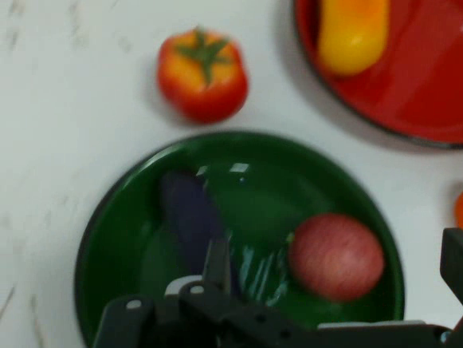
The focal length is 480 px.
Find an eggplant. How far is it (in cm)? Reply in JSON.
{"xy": [191, 215], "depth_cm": 32.5}
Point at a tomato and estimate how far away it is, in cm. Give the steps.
Location: (202, 73)
Edges: (187, 32), (216, 121)
Span in the image = sqrt((216 - 187)^2 + (121 - 32)^2) = 94 px
True span ≈ 7.1 cm
Distance = focal length * true span / span in the image = 480 * 7.1 / 94 = 36.3 cm
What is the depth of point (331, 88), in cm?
39.2
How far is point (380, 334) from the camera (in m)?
0.11
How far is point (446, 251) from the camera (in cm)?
17.9
